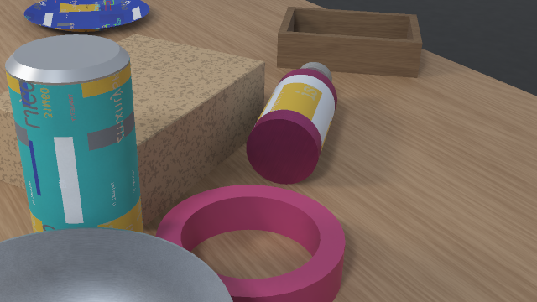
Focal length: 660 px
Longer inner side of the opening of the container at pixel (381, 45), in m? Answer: 0.120
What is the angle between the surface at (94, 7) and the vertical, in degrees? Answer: 90
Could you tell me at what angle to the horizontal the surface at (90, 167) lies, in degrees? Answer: 90
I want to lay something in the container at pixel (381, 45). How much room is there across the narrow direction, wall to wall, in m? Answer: 0.076
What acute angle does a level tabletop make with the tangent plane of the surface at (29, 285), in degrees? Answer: 69
